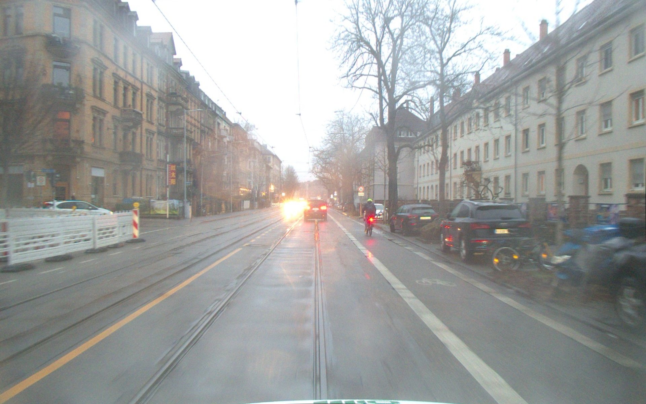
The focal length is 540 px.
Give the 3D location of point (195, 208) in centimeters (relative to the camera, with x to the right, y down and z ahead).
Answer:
(-1207, 82, 4943)

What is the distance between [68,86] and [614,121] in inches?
1584

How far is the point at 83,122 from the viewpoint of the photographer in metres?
39.6

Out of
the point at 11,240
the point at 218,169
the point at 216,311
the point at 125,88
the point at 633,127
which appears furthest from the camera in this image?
the point at 218,169

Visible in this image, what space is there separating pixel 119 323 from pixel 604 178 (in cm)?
2796

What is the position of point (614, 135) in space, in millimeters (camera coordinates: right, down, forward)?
(14461, -3057, 27482)

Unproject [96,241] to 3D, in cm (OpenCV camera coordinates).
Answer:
(-702, 124, 1644)

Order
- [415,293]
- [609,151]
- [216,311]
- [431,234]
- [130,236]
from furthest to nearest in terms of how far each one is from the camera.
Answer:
[609,151]
[431,234]
[130,236]
[415,293]
[216,311]

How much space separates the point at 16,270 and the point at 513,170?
36.0 meters

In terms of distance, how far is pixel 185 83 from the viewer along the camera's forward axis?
68885 millimetres

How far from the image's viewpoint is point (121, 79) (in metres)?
46.8

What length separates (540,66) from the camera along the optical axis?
12.3 metres

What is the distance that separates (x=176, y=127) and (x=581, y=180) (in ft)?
157

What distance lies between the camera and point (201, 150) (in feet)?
251

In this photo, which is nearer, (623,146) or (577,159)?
(623,146)

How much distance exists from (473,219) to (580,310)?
614 centimetres

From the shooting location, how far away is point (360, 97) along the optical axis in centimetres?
5519

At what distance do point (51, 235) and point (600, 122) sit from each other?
1048 inches

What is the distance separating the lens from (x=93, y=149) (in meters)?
41.0

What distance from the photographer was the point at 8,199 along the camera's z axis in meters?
14.4

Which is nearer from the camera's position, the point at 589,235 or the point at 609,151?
the point at 589,235

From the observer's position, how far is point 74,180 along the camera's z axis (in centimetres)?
3931
